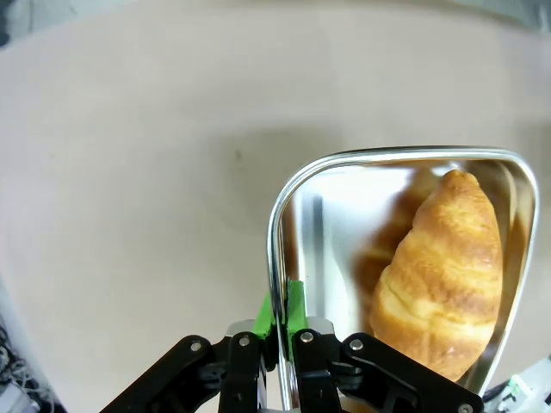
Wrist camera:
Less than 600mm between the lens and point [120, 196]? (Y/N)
Y
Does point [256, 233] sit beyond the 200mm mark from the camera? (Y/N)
Y
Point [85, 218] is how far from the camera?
269mm
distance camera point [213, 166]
273mm
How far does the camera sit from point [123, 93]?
250mm
